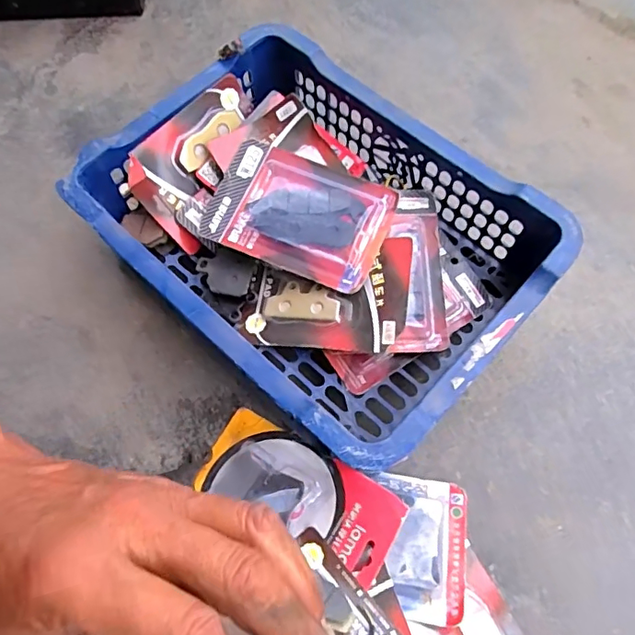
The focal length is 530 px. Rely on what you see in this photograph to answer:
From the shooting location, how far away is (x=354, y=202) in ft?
1.53

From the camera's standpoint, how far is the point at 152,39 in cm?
68.3

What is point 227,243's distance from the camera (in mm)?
468

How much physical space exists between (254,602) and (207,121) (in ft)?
1.43

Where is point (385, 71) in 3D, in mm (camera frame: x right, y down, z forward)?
(84, -304, 650)

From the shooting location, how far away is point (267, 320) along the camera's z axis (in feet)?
1.53

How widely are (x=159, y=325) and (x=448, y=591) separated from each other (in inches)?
13.72

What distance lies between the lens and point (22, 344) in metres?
0.51

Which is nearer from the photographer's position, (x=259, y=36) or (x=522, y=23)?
(x=259, y=36)

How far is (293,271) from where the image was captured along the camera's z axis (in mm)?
459

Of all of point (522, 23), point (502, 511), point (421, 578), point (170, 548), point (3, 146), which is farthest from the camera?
point (522, 23)

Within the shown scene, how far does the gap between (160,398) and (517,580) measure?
1.122ft

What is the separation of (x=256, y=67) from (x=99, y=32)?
305 mm

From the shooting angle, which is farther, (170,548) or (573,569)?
(573,569)

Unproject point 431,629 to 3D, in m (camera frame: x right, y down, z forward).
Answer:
(0.083, 0.228, 0.385)

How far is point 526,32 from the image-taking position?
682mm

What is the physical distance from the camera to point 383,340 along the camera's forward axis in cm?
43.0

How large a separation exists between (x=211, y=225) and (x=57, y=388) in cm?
20.9

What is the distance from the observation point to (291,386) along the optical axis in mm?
372

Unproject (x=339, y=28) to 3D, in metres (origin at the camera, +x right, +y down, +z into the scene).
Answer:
(0.028, -0.381, 0.692)

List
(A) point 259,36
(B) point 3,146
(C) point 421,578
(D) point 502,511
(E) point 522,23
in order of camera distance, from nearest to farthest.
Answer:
(C) point 421,578 → (D) point 502,511 → (A) point 259,36 → (B) point 3,146 → (E) point 522,23

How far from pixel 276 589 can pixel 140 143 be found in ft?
1.34

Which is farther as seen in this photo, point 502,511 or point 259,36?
point 259,36
